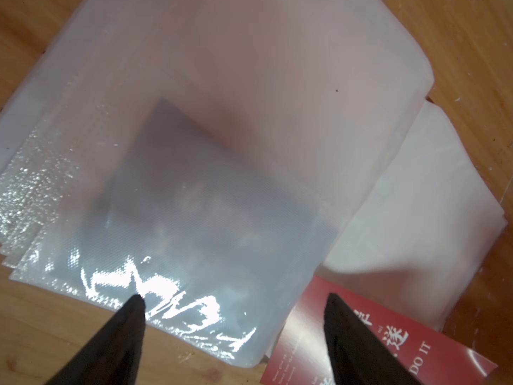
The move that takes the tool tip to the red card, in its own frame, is 162 mm right, 114 mm down and 38 mm forward.
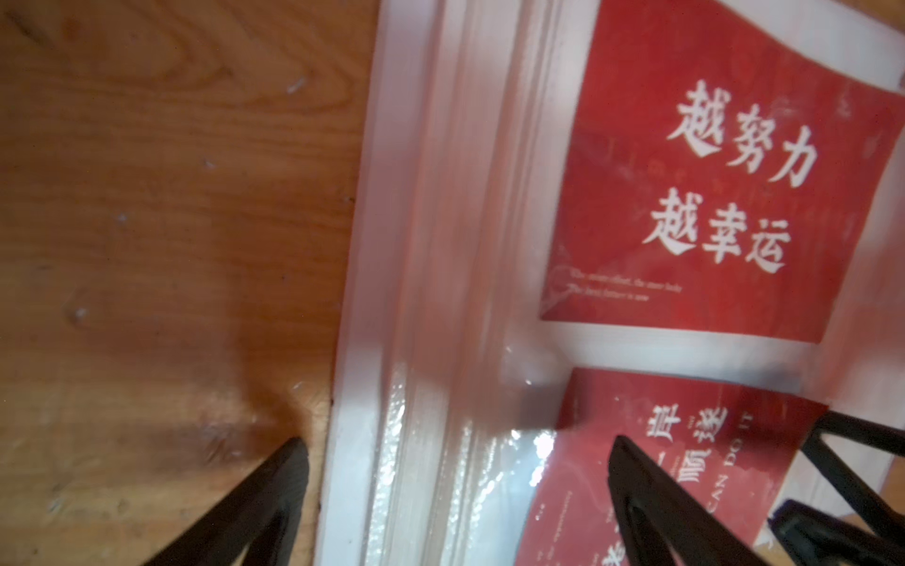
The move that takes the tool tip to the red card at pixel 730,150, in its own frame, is 92 mm right, 76 mm up and 50 mm forward.
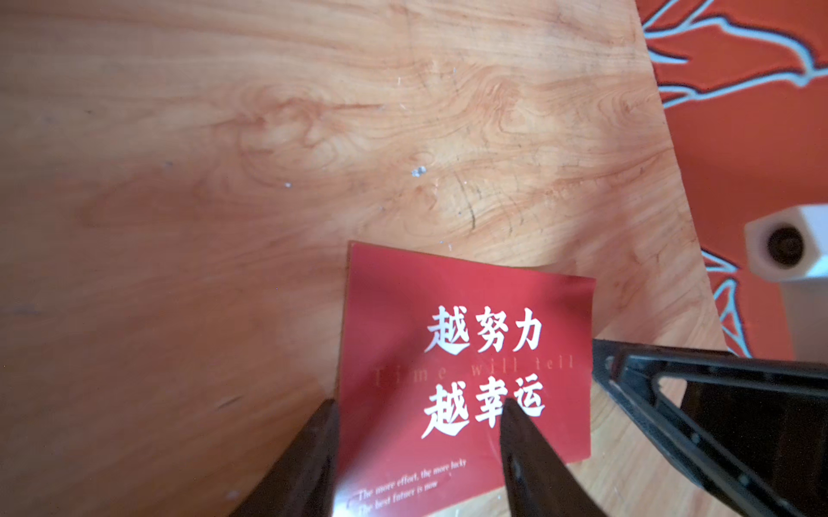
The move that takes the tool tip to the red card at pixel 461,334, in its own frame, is 20 mm right, 3 mm up and 34 mm forward.
